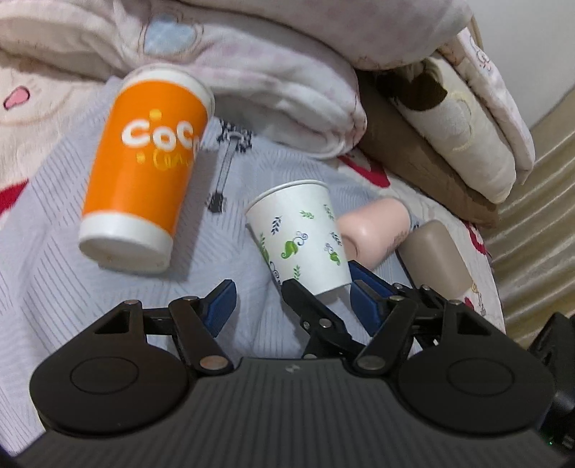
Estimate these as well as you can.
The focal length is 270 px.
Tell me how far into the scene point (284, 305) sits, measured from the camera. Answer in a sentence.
It's roughly 8.3 inches from the lens.
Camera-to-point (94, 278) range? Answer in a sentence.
The camera is 5.4 inches from point (94, 278).
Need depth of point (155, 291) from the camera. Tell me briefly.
6.3 inches.
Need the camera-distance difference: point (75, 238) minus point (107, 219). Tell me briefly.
About 1.1 inches further away.
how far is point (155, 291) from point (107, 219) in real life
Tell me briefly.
Around 2.6 inches.
